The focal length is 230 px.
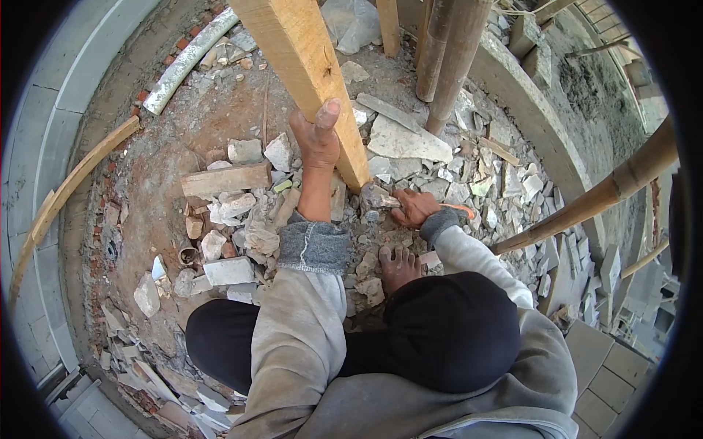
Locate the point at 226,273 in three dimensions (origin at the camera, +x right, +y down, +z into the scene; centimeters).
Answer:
(-34.8, 14.1, 59.0)

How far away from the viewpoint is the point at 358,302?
58.9 centimetres

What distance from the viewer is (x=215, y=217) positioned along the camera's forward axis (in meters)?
0.573

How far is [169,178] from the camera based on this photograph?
583 mm

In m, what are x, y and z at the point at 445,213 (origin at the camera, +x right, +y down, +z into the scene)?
(0.218, -0.026, 0.451)

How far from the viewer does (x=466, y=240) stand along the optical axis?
41.3cm

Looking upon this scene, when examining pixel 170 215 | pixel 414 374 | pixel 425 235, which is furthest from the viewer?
pixel 170 215

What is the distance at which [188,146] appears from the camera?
57.3cm

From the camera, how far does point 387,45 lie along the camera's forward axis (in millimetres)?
540

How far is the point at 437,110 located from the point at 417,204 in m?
0.244

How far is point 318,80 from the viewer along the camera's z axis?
0.188m

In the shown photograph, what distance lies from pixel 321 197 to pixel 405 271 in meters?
0.347

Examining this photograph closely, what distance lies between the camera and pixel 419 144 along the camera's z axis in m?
0.576

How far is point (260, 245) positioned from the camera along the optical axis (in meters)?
0.577

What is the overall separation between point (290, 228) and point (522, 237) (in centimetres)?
43.2

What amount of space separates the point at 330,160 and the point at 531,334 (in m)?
0.371

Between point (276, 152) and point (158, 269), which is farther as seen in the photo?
point (158, 269)

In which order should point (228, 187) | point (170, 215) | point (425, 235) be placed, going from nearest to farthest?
1. point (425, 235)
2. point (228, 187)
3. point (170, 215)

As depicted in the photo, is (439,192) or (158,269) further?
(158,269)

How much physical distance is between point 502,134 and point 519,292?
1.808 feet

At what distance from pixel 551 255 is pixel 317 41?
1059mm

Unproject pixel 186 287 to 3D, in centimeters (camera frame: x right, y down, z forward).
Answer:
(-55.5, 21.5, 62.7)

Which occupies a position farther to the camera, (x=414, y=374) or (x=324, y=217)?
(x=324, y=217)
